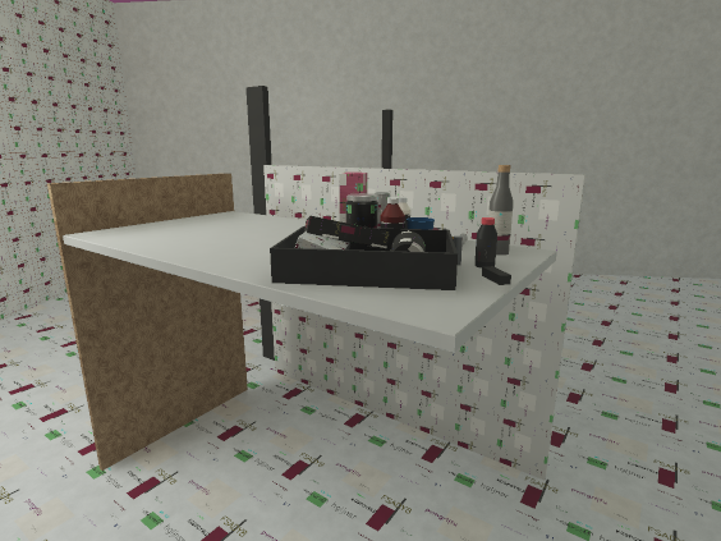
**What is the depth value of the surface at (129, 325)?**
~1658 mm

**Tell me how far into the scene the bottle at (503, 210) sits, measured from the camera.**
~1125 mm

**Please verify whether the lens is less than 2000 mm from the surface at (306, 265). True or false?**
true

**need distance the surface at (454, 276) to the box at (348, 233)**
~262 mm

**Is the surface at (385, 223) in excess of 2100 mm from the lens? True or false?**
false

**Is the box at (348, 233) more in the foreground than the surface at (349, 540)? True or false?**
true

